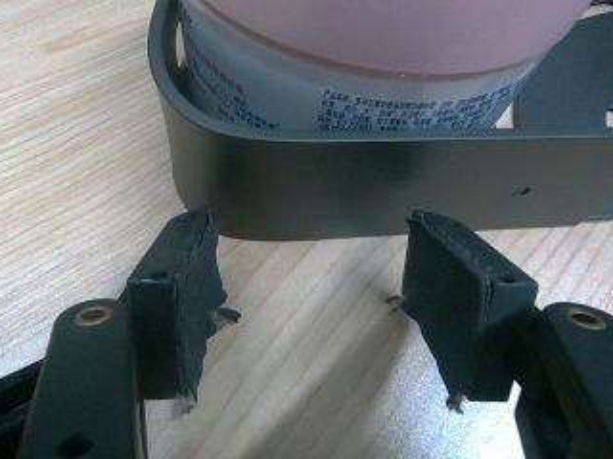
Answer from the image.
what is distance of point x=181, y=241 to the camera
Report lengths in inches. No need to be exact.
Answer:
Roughly 3in.
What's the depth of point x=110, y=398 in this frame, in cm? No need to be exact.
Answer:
5cm or so.
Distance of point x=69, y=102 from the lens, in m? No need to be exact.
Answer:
The camera is 0.13m from point x=69, y=102.
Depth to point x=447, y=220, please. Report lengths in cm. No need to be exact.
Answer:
I'd estimate 9cm.
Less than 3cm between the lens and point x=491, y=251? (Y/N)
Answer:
N
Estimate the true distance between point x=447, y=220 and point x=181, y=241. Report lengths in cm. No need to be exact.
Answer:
Roughly 5cm.
